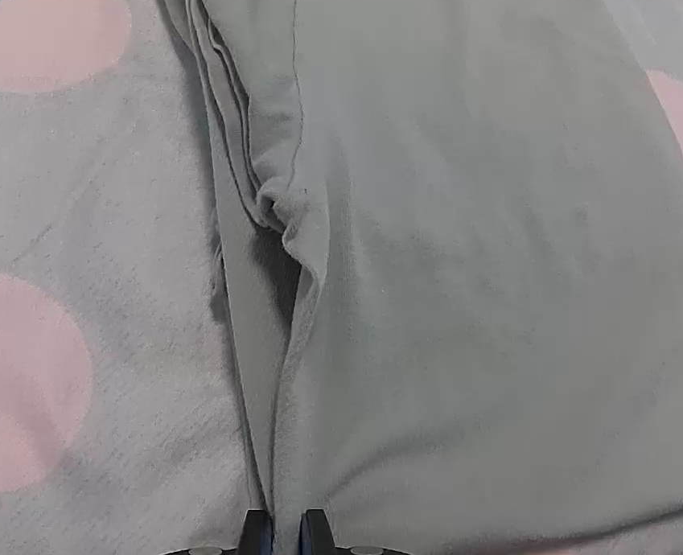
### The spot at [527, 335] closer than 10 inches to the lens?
yes

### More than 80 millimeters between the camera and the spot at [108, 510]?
yes

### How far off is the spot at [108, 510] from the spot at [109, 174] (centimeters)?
11.8 centimeters

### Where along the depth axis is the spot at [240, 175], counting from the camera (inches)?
7.3 inches

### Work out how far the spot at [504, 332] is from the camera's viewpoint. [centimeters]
18.6 centimeters

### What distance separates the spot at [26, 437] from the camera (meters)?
0.162 meters

